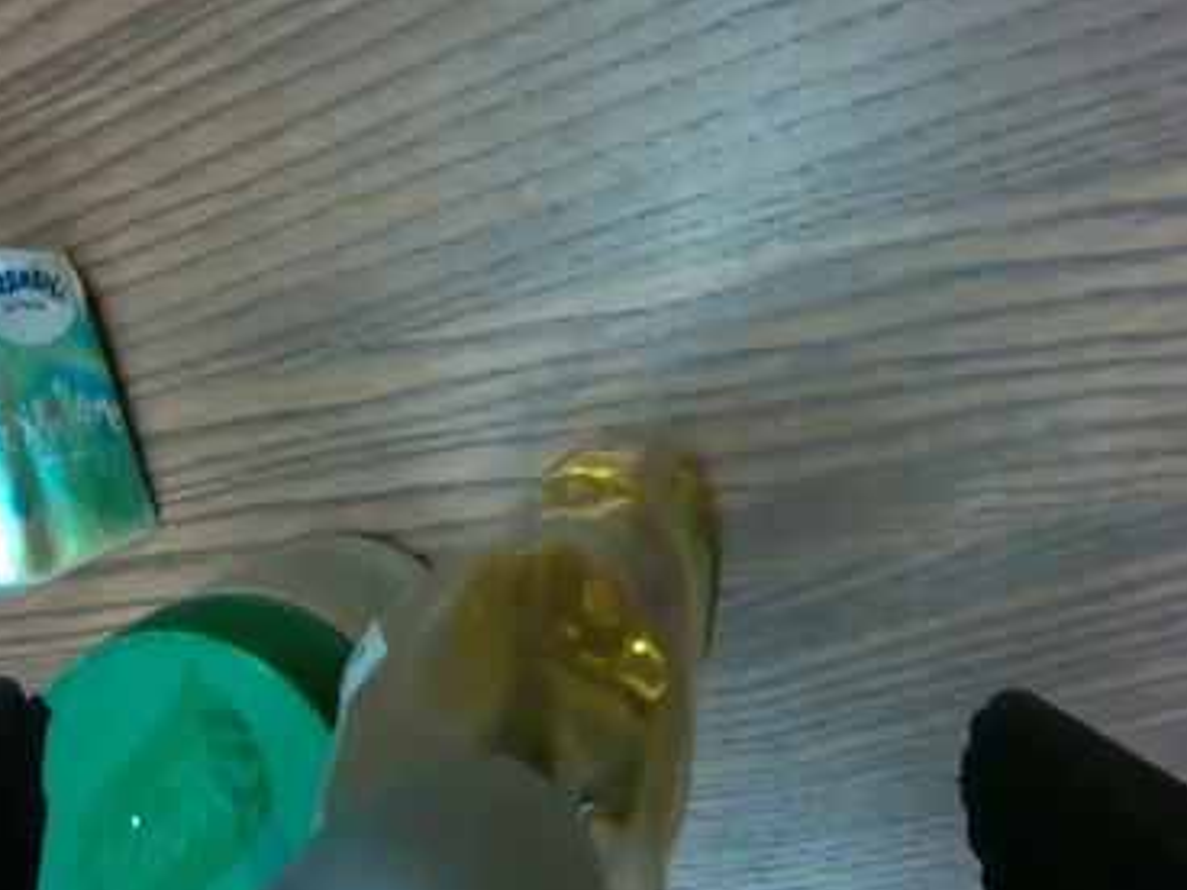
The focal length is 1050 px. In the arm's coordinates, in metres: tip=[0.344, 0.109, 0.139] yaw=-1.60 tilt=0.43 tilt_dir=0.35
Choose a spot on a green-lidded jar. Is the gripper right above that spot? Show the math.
Green-lidded jar: at (195, 701)
Where the gripper would land: (564, 661)
Error right in the image ~ -0.067 m
Error up in the image ~ -0.025 m
Image right, in the arm's axes = (cos(yaw), sin(yaw)) = (cos(-1.60), sin(-1.60)) = (-0.029, -1.000)
Image up, in the arm's axes = (-sin(yaw), cos(yaw)) = (1.000, -0.029)
Move = error right * image right + error up * image up = -0.067 * (-0.029, -1.000) + (-0.025) * (1.000, -0.029) = (-0.023, 0.068) m
Target = tip + move = (0.344, 0.109) + (-0.023, 0.068) = (0.321, 0.177) m
Distance to move = sqrt((-0.023)**2 + 0.068**2) = 0.072 m
Lined up (within 0.02 m)? 0.072 >= 0.02, so no
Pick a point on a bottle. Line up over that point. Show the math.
Bottle: at (524, 665)
Where the gripper would land: (564, 661)
Error right in the image ~ -0.005 m
Error up in the image ~ -0.001 m
Image right, in the arm's axes = (cos(yaw), sin(yaw)) = (cos(-1.60), sin(-1.60)) = (-0.029, -1.000)
Image up, in the arm's axes = (-sin(yaw), cos(yaw)) = (1.000, -0.029)
Move = error right * image right + error up * image up = -0.005 * (-0.029, -1.000) + (-0.001) * (1.000, -0.029) = (-0.001, 0.005) m
Target = tip + move = (0.344, 0.109) + (-0.001, 0.005) = (0.343, 0.114) m
Distance to move = sqrt((-0.001)**2 + 0.005**2) = 0.005 m
Lined up before the move (within 0.02 m)? 0.005 < 0.02, so yes
